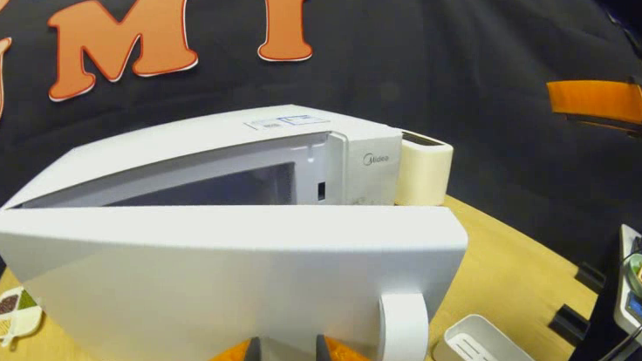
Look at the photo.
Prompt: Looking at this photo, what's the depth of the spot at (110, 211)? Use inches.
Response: 4.4 inches

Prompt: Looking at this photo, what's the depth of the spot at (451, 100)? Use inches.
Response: 31.1 inches

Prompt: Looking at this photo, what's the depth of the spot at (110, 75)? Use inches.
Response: 17.8 inches

